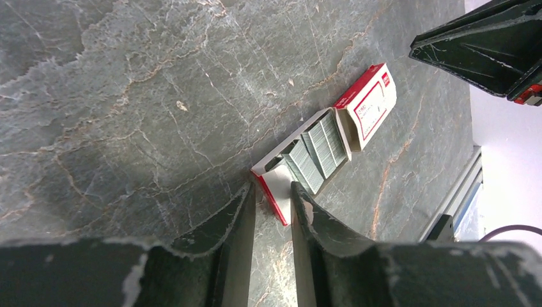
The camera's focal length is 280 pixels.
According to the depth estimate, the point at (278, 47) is 162 millimetres from the camera.
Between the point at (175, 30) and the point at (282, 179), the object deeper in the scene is the point at (282, 179).
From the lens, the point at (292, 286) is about 181 millimetres away.
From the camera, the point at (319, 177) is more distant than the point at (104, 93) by 68 millimetres.
